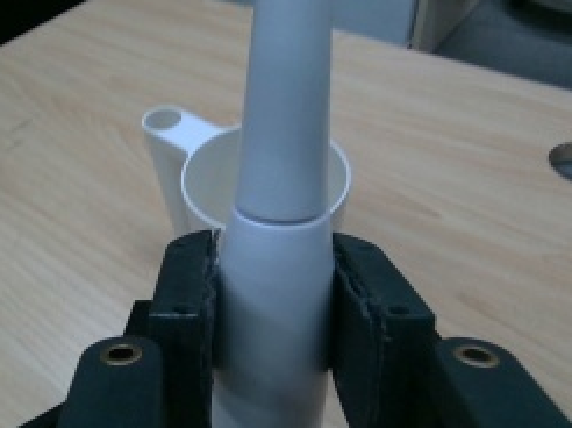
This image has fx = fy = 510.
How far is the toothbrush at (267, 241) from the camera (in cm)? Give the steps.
Actual size ≈ 1.9 cm
Edges: (220, 239), (331, 244)
Size in pixels = √((331 - 220)² + (244 - 239)²) = 111 px
Distance from the camera = focal length · actual size / size in pixels = 510 · 1.9 / 111 = 8.7 cm
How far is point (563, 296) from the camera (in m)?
0.281
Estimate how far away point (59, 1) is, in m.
1.320
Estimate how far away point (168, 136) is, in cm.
25.0
